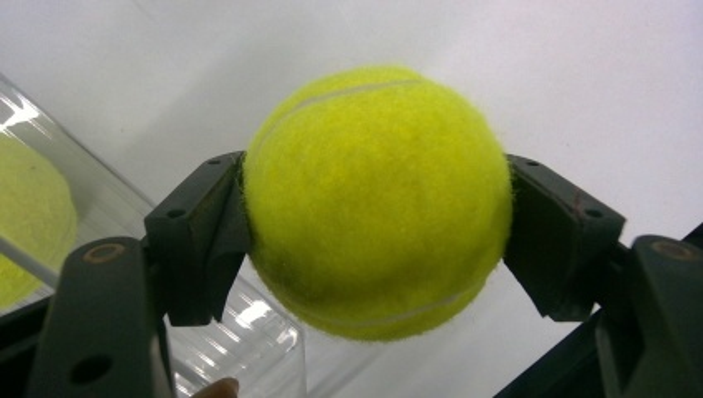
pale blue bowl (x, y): Not in frame.
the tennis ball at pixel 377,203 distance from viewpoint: 6.3 centimeters.
